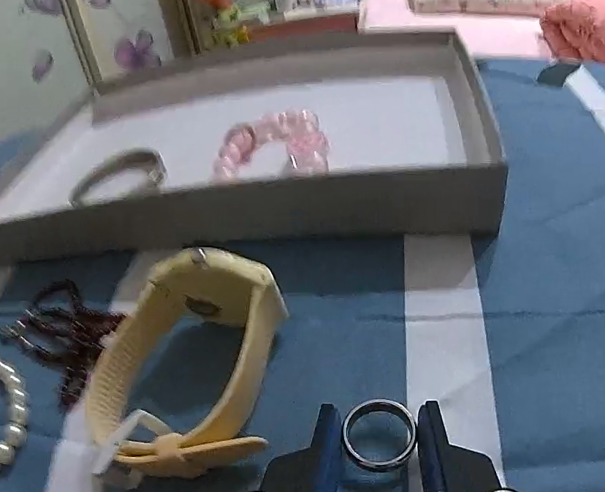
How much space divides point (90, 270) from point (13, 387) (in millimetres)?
75

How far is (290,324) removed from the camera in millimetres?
164

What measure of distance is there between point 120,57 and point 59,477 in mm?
1782

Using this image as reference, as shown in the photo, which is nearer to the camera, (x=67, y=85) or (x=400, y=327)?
(x=400, y=327)

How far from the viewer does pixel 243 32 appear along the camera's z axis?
6.236ft

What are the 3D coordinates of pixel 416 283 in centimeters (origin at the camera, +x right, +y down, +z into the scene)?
(4.3, 1.4, 16.5)

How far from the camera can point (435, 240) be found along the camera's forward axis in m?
0.180

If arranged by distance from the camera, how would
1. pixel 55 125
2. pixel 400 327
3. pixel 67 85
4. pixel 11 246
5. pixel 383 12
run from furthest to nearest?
pixel 383 12
pixel 67 85
pixel 55 125
pixel 11 246
pixel 400 327

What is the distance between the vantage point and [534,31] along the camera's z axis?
4.086 feet

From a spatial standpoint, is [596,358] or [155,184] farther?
[155,184]

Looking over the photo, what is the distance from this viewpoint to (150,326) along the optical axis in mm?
154

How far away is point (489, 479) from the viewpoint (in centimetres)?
7.4

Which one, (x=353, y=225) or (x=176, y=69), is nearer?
(x=353, y=225)

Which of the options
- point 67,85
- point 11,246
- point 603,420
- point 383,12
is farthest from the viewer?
point 383,12

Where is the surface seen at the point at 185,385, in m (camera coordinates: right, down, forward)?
(-0.043, 0.048, 0.153)

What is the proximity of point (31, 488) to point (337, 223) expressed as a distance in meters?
0.165

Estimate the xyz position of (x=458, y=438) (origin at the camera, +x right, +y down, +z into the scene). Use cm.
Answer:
(4.4, 5.6, 11.7)

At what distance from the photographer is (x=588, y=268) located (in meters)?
0.152

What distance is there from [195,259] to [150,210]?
6.8cm

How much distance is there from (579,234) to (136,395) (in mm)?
192

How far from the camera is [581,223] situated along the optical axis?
0.172m

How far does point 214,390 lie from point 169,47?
2145mm

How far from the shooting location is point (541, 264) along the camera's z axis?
0.159 m
